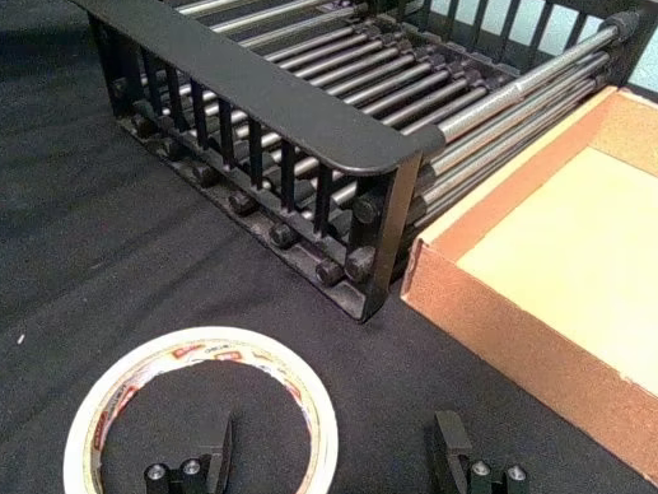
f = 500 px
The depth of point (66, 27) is 424mm.
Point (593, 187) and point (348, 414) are 212mm apart.
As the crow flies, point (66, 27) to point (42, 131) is 164mm.
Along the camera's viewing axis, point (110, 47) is 292mm out.
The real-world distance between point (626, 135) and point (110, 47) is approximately 315mm.
